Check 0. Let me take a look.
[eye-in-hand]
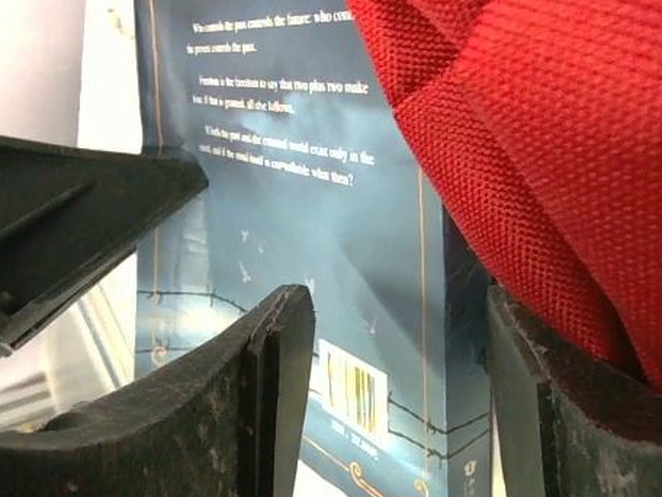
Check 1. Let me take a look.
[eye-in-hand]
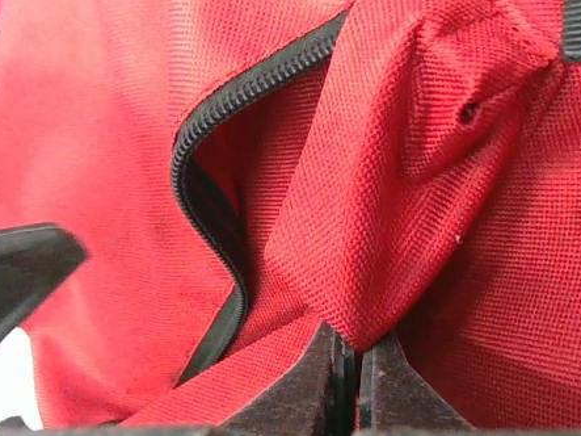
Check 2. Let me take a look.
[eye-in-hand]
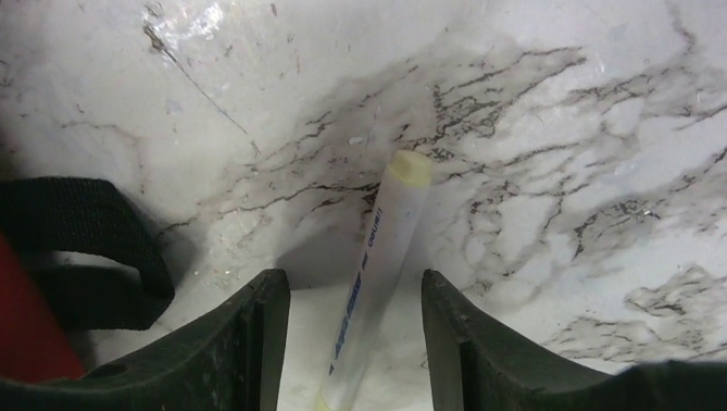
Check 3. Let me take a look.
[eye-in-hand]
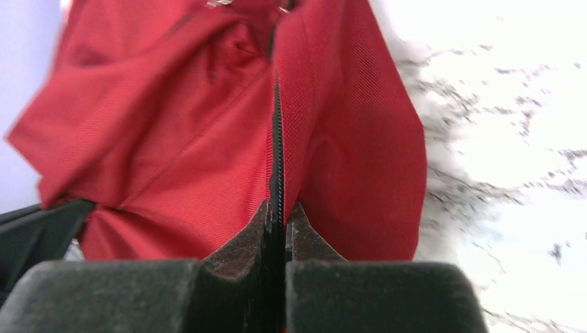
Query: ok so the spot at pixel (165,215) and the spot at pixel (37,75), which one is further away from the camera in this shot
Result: the spot at pixel (37,75)
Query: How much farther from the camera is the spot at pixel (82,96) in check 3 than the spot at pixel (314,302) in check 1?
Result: 12.3 cm
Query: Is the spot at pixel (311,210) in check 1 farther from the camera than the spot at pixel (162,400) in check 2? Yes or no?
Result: yes
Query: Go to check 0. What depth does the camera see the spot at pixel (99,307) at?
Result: 45.0 cm
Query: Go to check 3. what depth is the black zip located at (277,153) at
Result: 13.0 cm
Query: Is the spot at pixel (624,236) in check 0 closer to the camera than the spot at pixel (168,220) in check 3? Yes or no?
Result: yes
